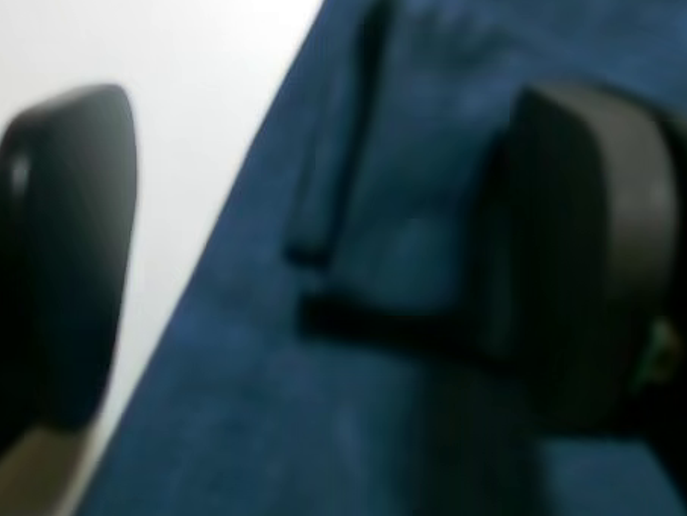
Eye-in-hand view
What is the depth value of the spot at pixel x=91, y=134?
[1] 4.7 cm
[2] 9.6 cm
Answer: 2
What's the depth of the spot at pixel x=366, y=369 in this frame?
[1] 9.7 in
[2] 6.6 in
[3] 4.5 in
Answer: 3
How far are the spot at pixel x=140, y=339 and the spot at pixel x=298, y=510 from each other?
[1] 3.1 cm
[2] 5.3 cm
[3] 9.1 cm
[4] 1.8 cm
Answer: 1
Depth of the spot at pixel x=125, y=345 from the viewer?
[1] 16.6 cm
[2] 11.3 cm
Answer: 2
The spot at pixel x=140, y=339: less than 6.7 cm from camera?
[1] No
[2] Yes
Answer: 1
